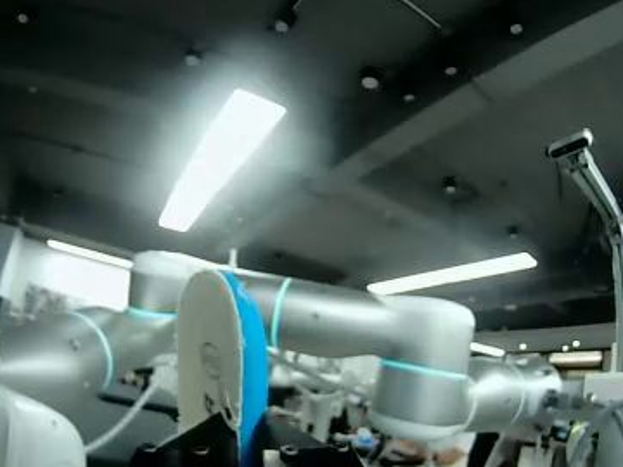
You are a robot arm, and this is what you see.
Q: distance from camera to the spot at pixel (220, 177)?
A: About 217.3 centimetres.
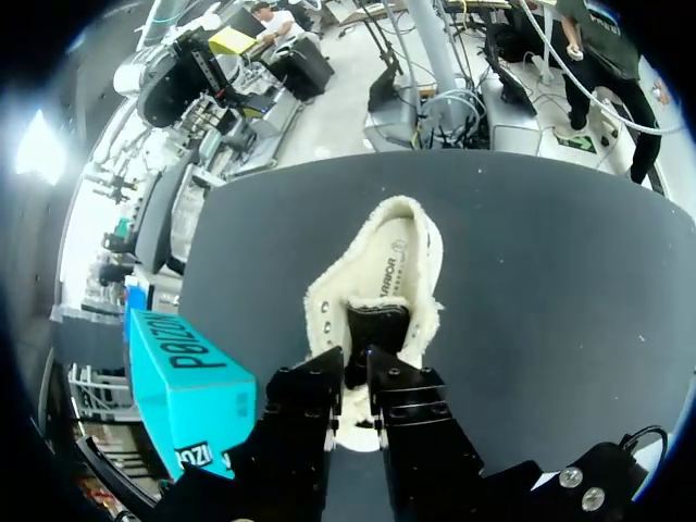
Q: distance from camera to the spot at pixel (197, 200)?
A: About 217.7 centimetres.
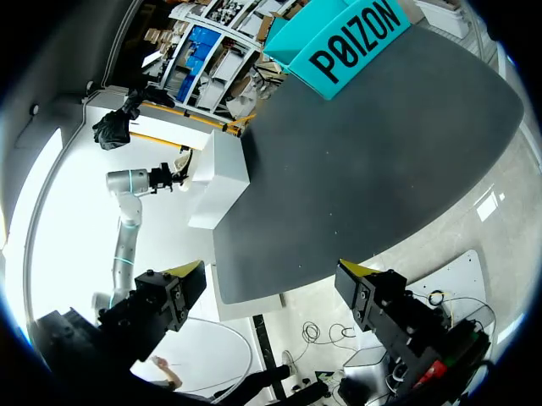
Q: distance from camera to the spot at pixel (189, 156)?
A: About 71.3 centimetres.
